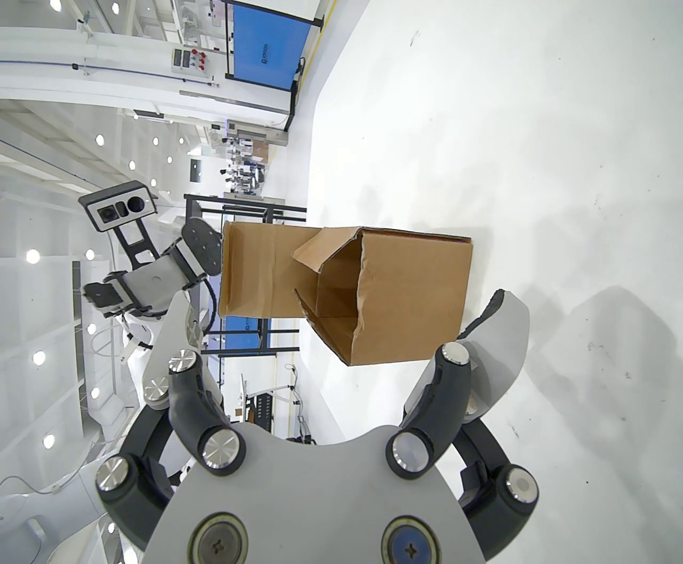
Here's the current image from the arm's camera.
<question>Which would the camera see as farther away: the carton near (x=405, y=288) or the surface at (x=238, y=181)?</question>
<answer>the surface at (x=238, y=181)</answer>
<question>Depth of the surface at (x=288, y=137) from the viewer, in meters?</question>
<answer>roughly 3.932 m</answer>
<question>From where this photo was taken, how far away is the surface at (x=243, y=432), in meters?</question>
<answer>roughly 0.064 m</answer>
<question>Work out how far the surface at (x=555, y=125) is from the camera's viewpoint. Give it in meters.</question>
<answer>roughly 0.113 m</answer>
<question>Report the depth value at the surface at (x=538, y=213). Give it in meters.</question>
<answer>roughly 0.124 m</answer>
<question>In the actual world, the surface at (x=300, y=524) is how far from the carton near (x=405, y=288), in meters?</question>
<answer>roughly 0.126 m</answer>
<question>What depth does the camera see the surface at (x=300, y=524) at, in meters?</question>
<answer>roughly 0.049 m</answer>
